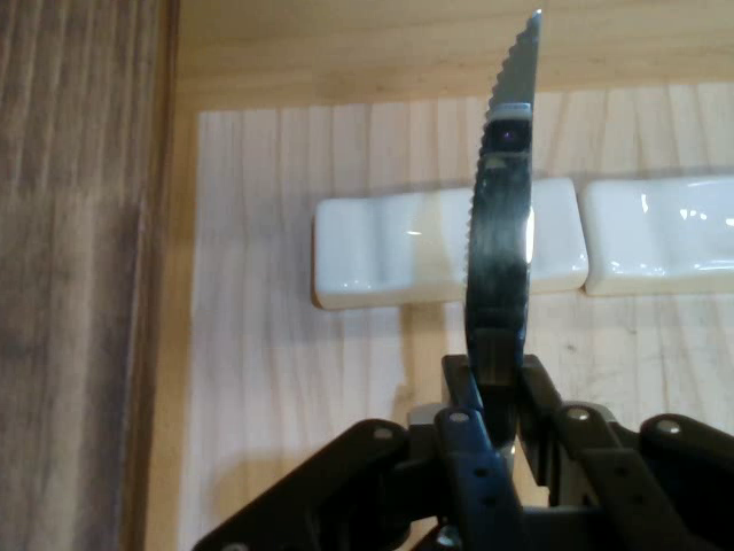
Operator: From the spot at pixel [85, 393], how far is the serrated blade at [504, 224]?
[A] 6.3 cm
[B] 11.0 cm
Robot: [B] 11.0 cm
Operator: From the spot at pixel [715, 193], how far is the spot at pixel [62, 118]?
[A] 58.8 cm
[B] 36.9 cm
[C] 23.2 cm
Robot: [C] 23.2 cm
Operator: From the spot at pixel [159, 321], how far is the spot at pixel [692, 206]?
[A] 29.1 cm
[B] 13.9 cm
[C] 42.1 cm
[D] 20.1 cm
Robot: [D] 20.1 cm
